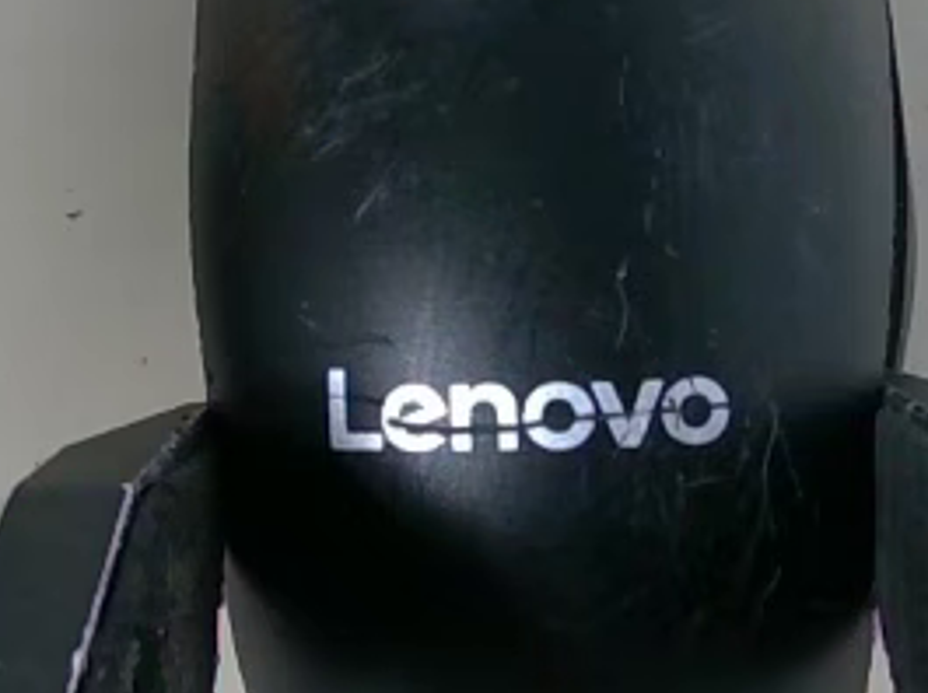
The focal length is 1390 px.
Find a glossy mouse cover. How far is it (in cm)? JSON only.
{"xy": [551, 162], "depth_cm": 8.8}
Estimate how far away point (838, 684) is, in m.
0.09
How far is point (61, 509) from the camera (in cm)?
7.6
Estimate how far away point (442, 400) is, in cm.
8.6
